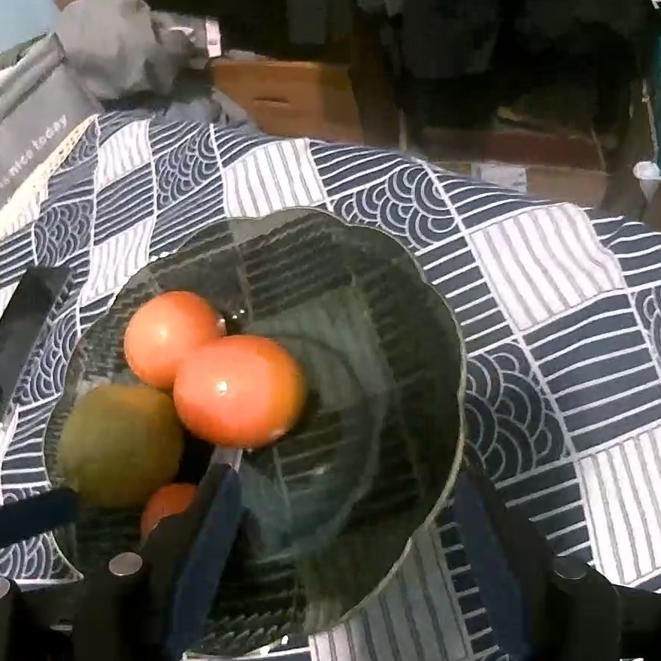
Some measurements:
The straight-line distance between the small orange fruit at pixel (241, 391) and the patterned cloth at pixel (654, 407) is 8.2 in.
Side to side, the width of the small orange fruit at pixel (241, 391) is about 2.6 in.
